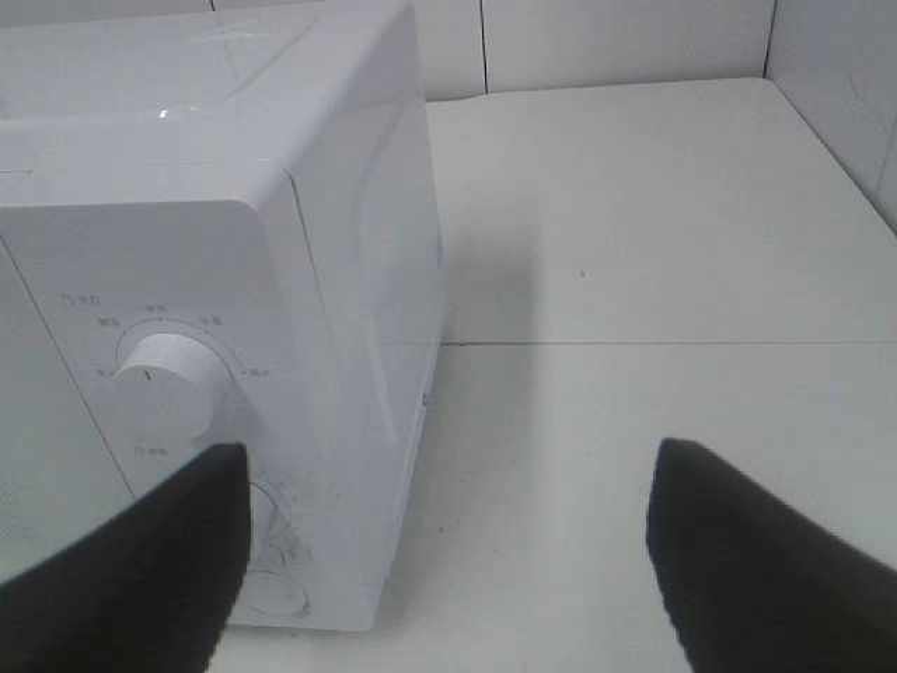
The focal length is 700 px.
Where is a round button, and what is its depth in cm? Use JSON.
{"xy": [173, 382], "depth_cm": 24.2}
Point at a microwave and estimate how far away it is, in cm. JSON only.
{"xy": [222, 251], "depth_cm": 23.0}
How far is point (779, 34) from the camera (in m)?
0.913
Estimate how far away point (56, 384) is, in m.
0.274
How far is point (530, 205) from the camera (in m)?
0.749
